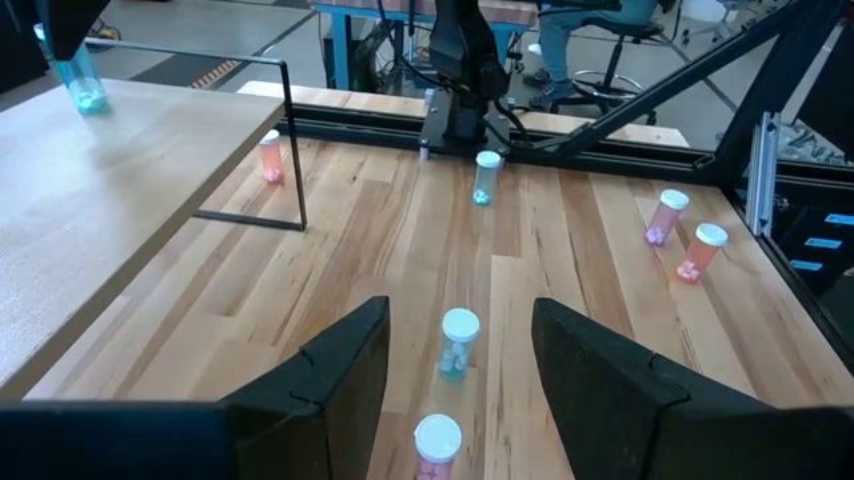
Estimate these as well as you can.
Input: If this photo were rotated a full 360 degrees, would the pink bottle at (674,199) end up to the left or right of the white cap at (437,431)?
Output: right
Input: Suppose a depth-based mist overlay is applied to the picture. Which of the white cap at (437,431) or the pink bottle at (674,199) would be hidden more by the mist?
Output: the pink bottle
